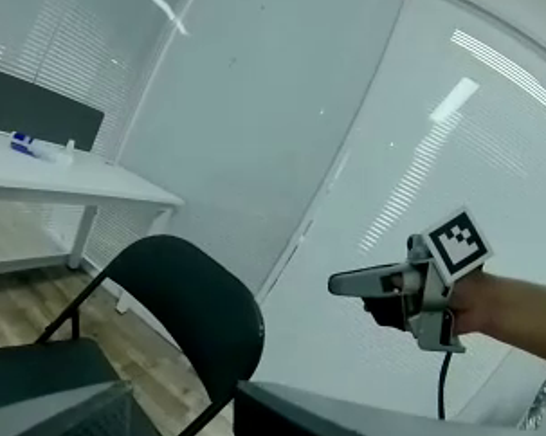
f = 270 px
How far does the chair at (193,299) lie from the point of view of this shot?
~525 mm.

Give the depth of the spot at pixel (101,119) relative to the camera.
~1214 mm.

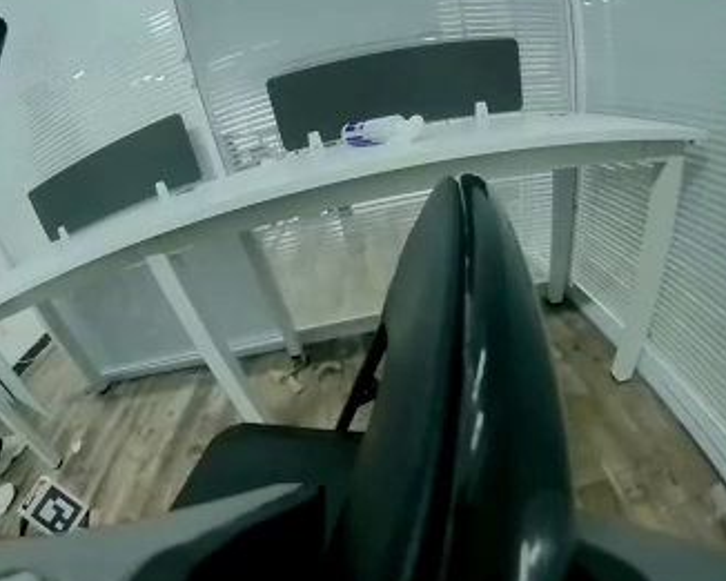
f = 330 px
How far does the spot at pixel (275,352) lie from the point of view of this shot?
~1450 mm.

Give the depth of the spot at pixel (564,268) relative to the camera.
~1255 mm.

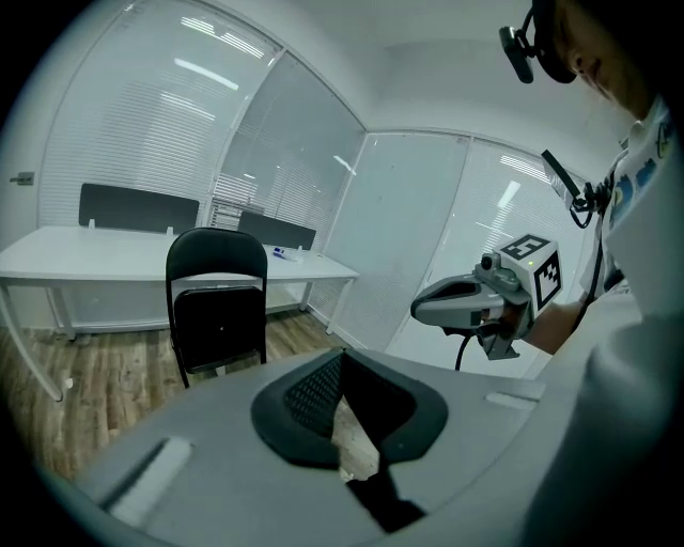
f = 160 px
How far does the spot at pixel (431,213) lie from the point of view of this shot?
~1226 mm.

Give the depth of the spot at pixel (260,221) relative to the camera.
~1169 mm.

